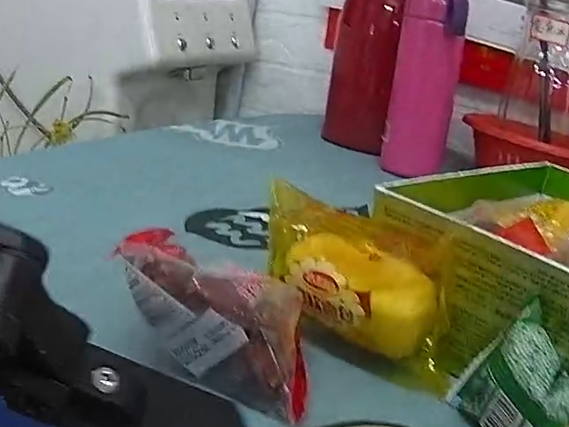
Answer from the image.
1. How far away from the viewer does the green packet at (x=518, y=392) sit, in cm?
21.6 cm
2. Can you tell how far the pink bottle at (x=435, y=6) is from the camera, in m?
0.534 m
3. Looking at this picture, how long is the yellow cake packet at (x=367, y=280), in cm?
9.0 cm
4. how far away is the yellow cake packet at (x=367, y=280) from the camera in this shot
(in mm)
264 mm
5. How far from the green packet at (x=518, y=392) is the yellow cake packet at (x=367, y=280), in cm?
7.8 cm
